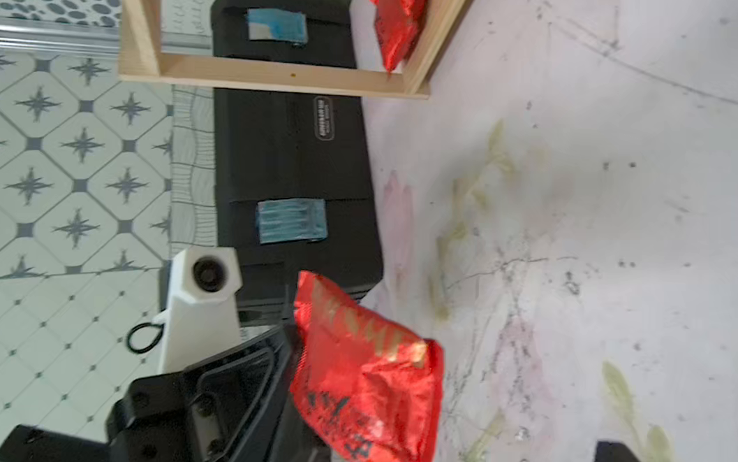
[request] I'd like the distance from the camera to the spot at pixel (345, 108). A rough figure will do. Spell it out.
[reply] six hundred thirty millimetres
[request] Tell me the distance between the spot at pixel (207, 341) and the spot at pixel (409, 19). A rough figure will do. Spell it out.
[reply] two hundred fifty millimetres
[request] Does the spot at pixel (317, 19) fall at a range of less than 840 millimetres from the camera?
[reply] yes
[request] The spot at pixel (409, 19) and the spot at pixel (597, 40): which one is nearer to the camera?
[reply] the spot at pixel (597, 40)
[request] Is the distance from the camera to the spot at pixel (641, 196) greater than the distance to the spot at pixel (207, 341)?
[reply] no
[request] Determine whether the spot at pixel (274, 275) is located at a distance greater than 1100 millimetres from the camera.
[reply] no
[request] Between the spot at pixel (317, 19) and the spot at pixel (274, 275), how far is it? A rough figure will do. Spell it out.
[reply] three hundred forty millimetres
